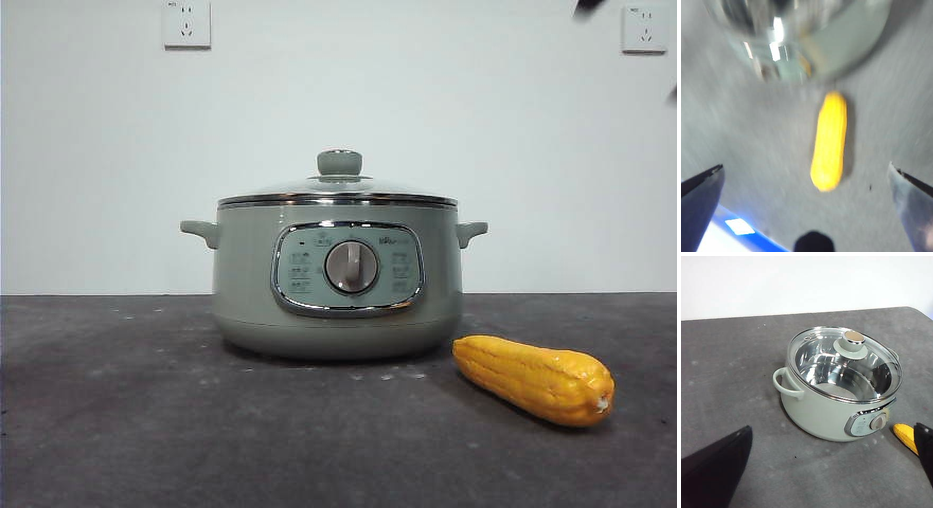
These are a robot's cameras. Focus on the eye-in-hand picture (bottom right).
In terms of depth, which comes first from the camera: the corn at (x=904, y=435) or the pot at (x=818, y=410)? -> the pot
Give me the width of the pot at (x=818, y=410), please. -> about 209 mm
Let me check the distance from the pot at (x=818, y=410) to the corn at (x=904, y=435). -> about 216 mm
